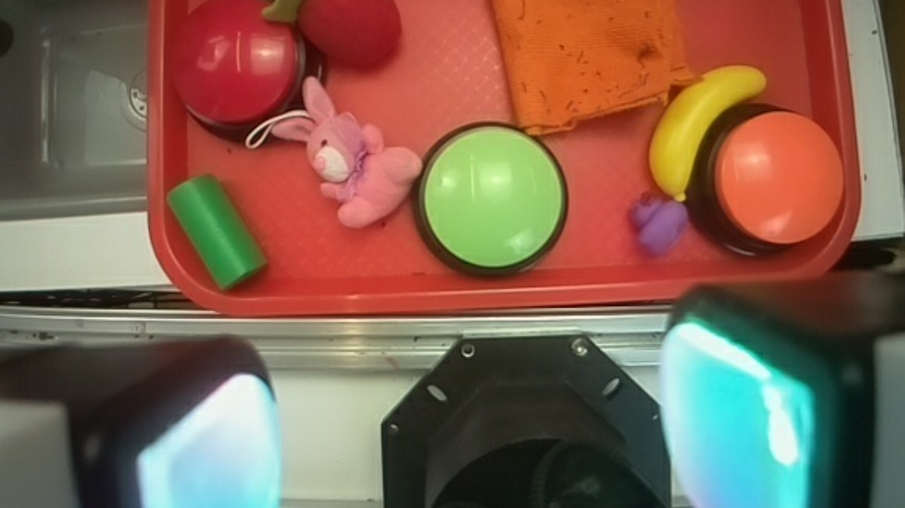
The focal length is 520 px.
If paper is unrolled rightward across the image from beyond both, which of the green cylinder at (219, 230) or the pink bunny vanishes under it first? the green cylinder
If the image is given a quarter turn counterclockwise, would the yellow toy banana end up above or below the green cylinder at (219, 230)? above
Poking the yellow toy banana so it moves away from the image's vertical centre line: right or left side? left
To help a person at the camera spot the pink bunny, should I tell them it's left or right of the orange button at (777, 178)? left
